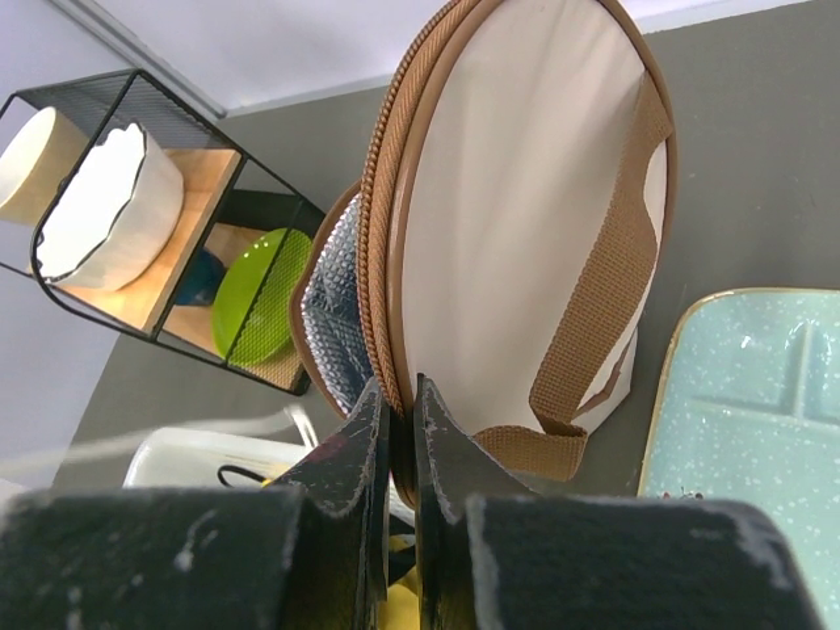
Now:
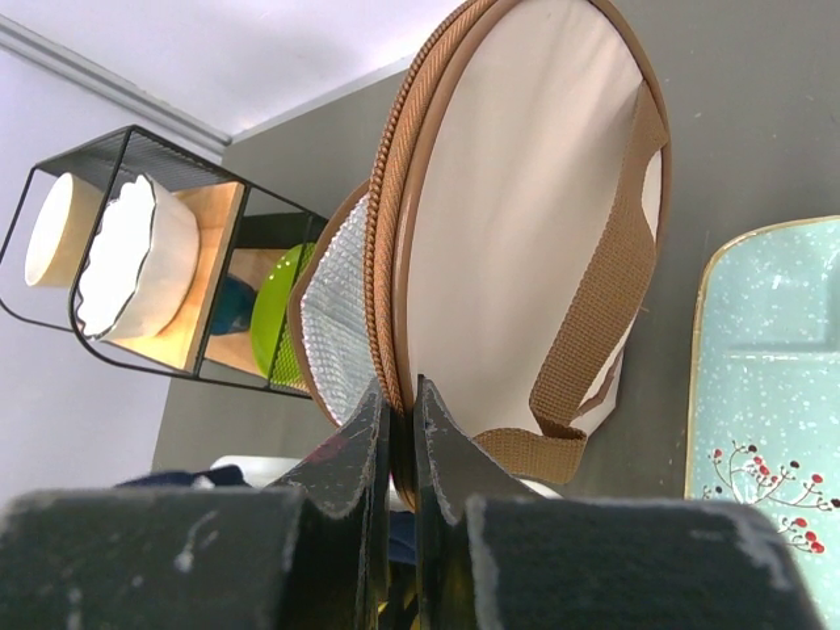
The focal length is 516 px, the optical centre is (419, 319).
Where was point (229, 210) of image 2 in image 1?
[220, 177]
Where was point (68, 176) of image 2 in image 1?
[52, 111]
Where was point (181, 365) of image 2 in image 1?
[140, 325]
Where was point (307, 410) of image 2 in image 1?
[261, 393]
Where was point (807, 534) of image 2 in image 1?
hidden
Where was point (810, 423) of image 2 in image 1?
[755, 480]
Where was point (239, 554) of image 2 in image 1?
on the gripper
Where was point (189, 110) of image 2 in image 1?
[188, 74]
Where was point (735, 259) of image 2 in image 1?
[709, 314]
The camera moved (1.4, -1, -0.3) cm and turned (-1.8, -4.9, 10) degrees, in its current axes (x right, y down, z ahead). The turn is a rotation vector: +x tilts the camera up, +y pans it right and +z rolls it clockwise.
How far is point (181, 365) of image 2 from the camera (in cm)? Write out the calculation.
In image 1: (140, 325)
Lens distortion: small
Corrected for the turn = (140, 325) rotated by (1.8, 4.9, -10) degrees = (198, 352)
Shift in x = 198 - 181 = 17 px
Pixels from centre = 198 - 419 = -221 px
Depth = (focal length * move right - pixels from centre * move ahead) / shift = (516 * 1.4 - (-221) * (-0.3)) / 17 = (722.4 - 66.3) / 17 = 656.1 / 17 = 38.6 cm
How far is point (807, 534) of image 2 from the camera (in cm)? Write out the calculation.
In image 1: hidden, so can't triangulate
Depth by eye ~ 25.3 cm
